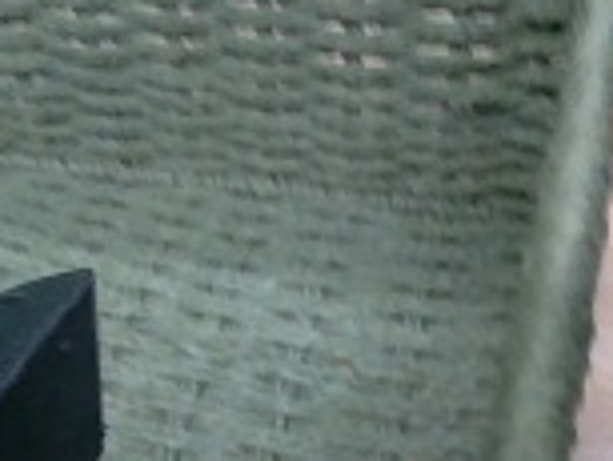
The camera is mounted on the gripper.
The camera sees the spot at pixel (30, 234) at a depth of 10.8 inches.
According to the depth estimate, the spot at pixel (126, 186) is 11.2 inches from the camera.
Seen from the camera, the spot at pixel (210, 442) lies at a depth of 8.6 inches.
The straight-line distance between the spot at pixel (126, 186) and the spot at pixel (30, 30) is 2.3 inches.
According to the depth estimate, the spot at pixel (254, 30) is 9.2 inches from the camera.
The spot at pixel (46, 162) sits 11.6 inches from the camera.
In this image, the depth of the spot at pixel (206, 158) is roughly 10.8 inches.
